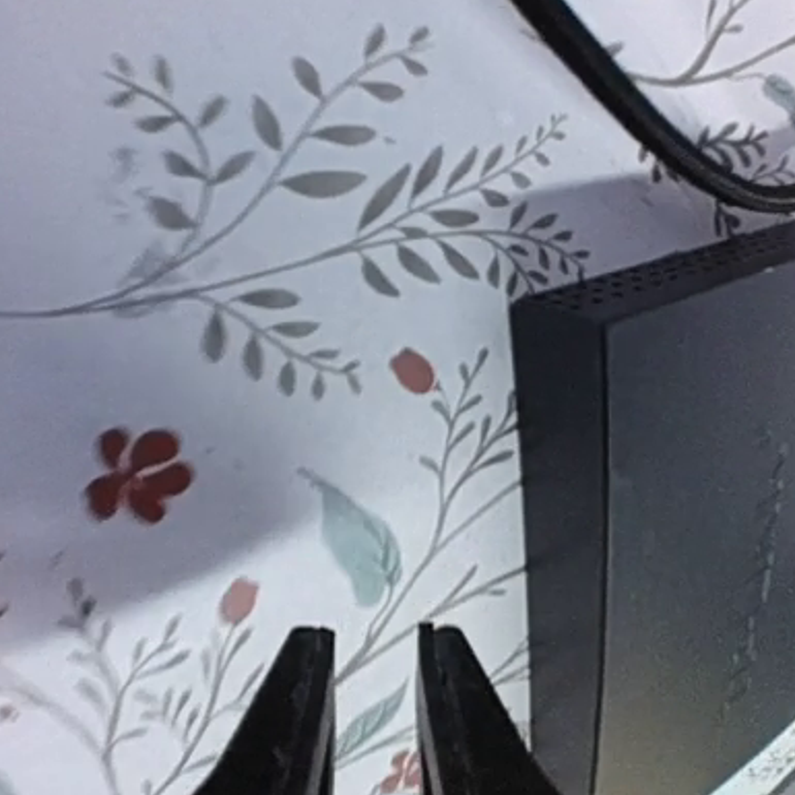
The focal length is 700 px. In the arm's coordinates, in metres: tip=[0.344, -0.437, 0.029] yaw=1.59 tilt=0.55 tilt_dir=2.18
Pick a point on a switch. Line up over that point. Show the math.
Switch: at (711, 492)
Where the gripper would land: (312, 577)
Offset right in the image ≈ 0.070 m
Offset up in the image ≈ 0.010 m
Image right, in the arm's axes = (cos(yaw), sin(yaw)) = (cos(1.59), sin(1.59)) = (-0.019, 1.000)
Image up, in the arm's axes = (-sin(yaw), cos(yaw)) = (-1.000, -0.019)
Move = offset right × image right + offset up × image up = 0.070 × (-0.019, 1.000) + 0.010 × (-1.000, -0.019) = (-0.011, 0.070) m
Target = tip + move = (0.344, -0.437) + (-0.011, 0.070) = (0.333, -0.367) m
Distance to move = √((-0.011)² + 0.070²) = 0.071 m
Lined up before moving (within 0.02 m)? 0.071 ≥ 0.02, so no
